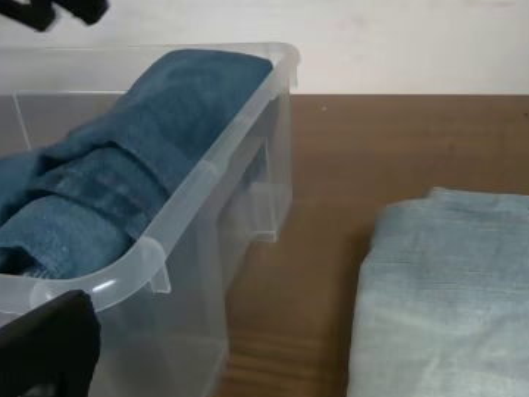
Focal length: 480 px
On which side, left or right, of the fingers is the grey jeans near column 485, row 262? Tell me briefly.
Confirmed: right.
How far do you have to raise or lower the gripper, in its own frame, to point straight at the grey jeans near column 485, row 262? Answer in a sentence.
It's 106 mm down.
